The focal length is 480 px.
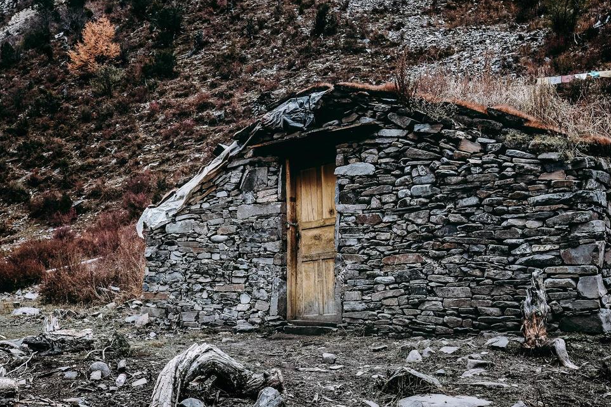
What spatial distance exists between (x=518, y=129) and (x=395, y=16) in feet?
50.9

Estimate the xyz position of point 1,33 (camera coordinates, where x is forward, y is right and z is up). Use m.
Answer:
(29.36, -19.26, 10.79)

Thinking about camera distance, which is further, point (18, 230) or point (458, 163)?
point (18, 230)

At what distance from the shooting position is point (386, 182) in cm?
677

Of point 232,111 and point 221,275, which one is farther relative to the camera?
point 232,111

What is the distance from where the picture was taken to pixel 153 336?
23.0 ft

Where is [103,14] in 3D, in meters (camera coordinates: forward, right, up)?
(26.45, -11.20, 10.47)

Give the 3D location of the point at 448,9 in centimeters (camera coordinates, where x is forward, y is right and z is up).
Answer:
(1999, 534, 734)

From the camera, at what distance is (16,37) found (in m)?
27.8

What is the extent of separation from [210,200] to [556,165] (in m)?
4.76

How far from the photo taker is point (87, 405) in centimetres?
369

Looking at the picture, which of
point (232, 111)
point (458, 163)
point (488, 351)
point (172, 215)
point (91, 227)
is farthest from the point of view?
point (232, 111)

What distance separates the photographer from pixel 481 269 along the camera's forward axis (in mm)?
6144

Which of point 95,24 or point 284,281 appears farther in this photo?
point 95,24

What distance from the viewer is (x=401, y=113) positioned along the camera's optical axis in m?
6.84

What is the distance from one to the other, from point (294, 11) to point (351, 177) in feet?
57.4

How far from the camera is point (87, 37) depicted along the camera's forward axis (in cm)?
2346

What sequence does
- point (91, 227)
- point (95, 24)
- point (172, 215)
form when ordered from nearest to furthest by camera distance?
point (172, 215) < point (91, 227) < point (95, 24)

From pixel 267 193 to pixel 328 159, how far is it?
108 cm

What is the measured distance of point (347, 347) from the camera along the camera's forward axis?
19.2 ft

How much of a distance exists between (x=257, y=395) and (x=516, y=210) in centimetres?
386

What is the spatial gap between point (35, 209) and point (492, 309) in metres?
15.6

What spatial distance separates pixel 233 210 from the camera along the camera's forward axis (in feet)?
25.2
